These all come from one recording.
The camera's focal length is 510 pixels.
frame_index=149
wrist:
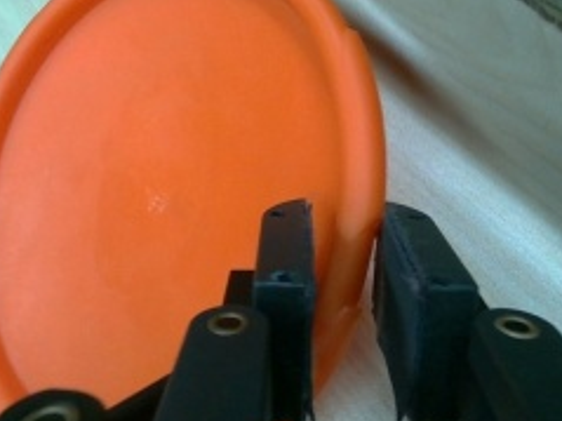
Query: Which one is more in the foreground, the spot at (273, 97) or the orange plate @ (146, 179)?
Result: The spot at (273, 97), I think.
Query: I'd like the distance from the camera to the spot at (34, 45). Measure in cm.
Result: The depth is 17.3 centimeters.
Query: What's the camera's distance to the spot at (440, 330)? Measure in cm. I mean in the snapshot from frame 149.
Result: I'd estimate 6.9 centimeters.
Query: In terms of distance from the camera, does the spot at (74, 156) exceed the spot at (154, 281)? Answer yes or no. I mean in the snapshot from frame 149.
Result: Yes.
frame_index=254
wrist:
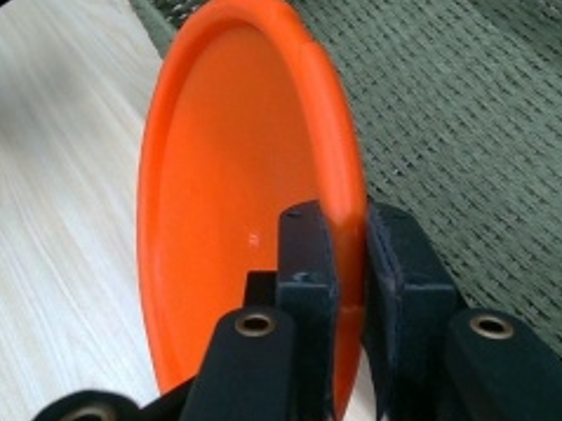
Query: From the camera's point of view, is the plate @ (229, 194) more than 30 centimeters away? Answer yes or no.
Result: No.
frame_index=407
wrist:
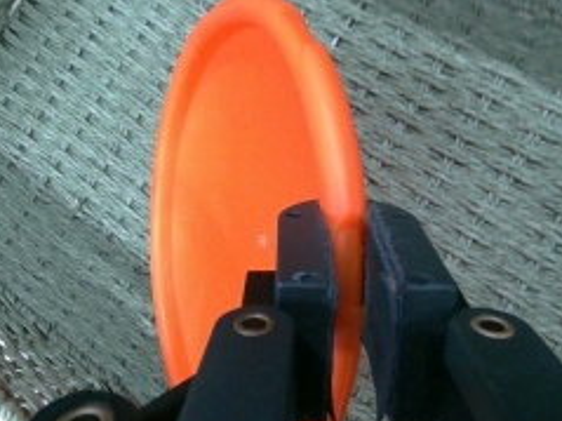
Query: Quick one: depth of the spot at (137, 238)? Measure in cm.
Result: It's 25.9 centimeters away.
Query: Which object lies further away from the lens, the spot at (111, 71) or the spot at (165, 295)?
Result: I think the spot at (111, 71).
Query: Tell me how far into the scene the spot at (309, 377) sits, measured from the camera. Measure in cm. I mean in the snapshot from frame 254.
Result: It's 7.8 centimeters away.
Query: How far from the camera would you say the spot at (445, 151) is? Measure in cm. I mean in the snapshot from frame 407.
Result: 22.3 centimeters.
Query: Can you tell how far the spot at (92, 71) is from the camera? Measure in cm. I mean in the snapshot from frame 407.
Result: Approximately 28.6 centimeters.
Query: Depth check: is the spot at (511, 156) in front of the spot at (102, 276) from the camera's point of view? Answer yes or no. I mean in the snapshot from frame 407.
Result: Yes.
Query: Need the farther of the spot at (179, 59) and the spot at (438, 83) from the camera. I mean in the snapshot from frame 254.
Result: The spot at (438, 83) is the more distant one.
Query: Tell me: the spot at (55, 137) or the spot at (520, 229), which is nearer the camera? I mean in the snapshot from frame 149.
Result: the spot at (520, 229)
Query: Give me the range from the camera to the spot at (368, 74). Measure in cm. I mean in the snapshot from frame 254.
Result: About 40.8 centimeters.
